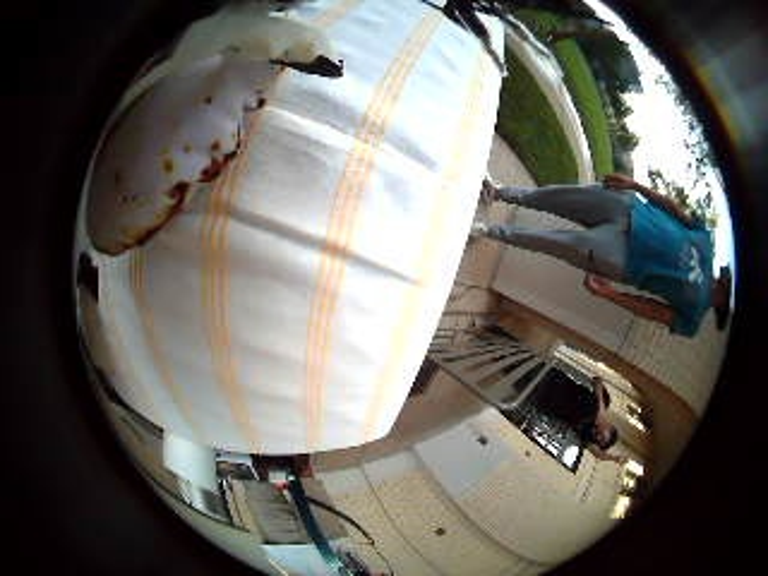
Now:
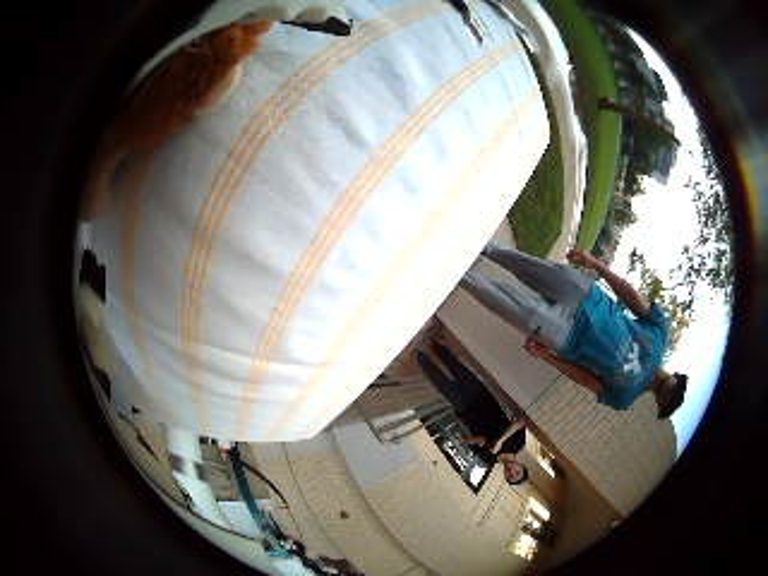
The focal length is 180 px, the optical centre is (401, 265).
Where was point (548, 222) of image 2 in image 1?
[563, 164]
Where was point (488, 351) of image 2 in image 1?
[557, 304]
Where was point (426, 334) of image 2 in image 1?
[485, 314]
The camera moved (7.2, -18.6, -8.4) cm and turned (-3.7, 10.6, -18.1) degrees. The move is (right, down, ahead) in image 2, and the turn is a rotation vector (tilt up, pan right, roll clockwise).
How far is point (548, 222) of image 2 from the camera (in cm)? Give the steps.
Match in image 1: (563, 164)
Lens distortion: too large to triangulate
Depth by eye ≈ 223.6 cm
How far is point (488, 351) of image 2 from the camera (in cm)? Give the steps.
Match in image 1: (557, 304)
Lens distortion: too large to triangulate
Depth by eye ≈ 128.2 cm
